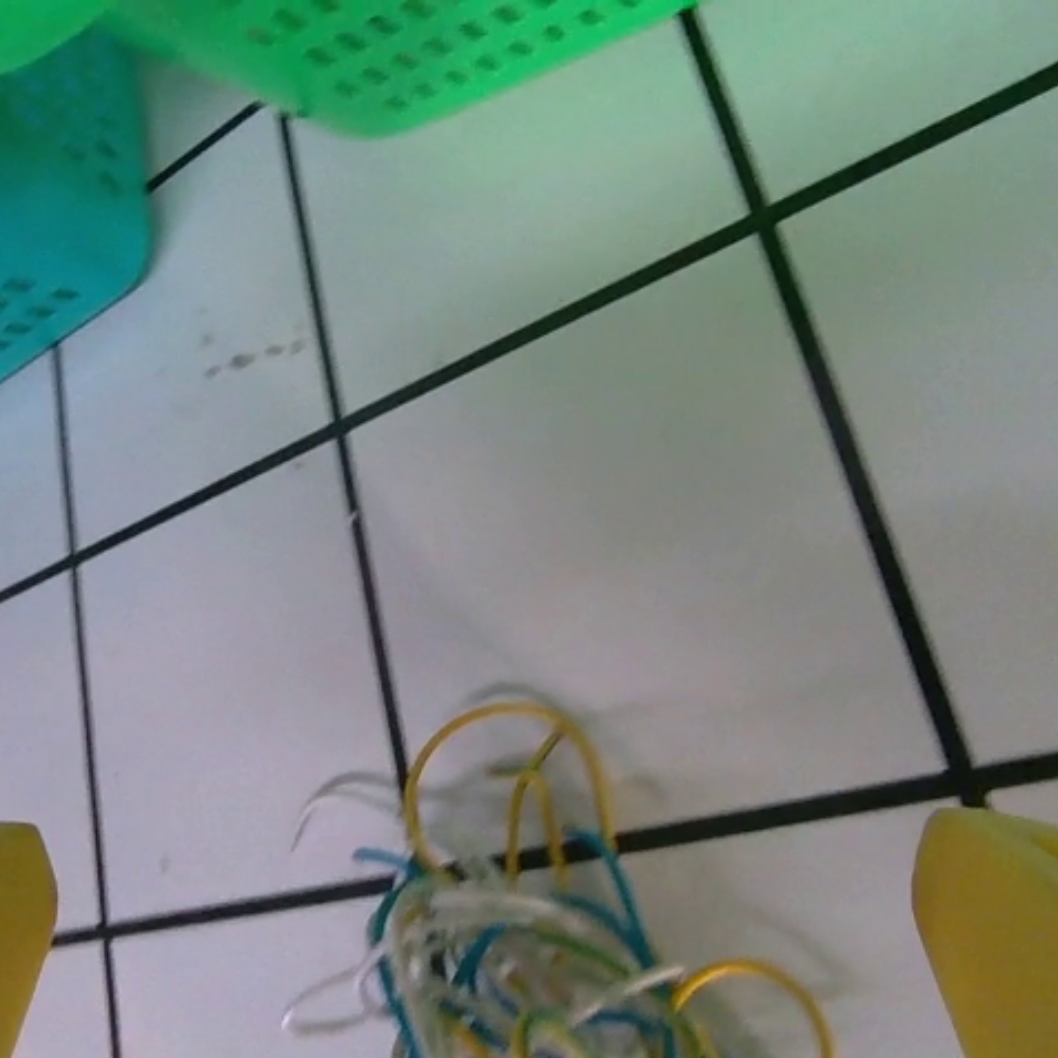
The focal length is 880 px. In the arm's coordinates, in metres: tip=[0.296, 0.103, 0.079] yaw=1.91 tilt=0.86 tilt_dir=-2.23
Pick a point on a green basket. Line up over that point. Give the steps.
Green basket: pixel (378, 65)
Going straight down, the gripper lands at: (689, 816)
Offset right in the picture ≈ -0.040 m
Offset up in the picture ≈ 0.146 m
Picture right, in the arm's axes = (cos(yaw), sin(yaw)) = (cos(1.91), sin(1.91)) = (-0.333, 0.943)
Picture up, in the arm's axes = (-sin(yaw), cos(yaw)) = (-0.943, -0.333)
Move = offset right · picture right + offset up · picture up = -0.040 · (-0.333, 0.943) + 0.146 · (-0.943, -0.333) = (-0.124, -0.086) m
Goal = tip + move = (0.296, 0.103) + (-0.124, -0.086) = (0.172, 0.017) m
Length of the move = √((-0.124)² + (-0.086)²) = 0.151 m
Lined up already (within 0.02 m)? 0.151 ≥ 0.02, so no
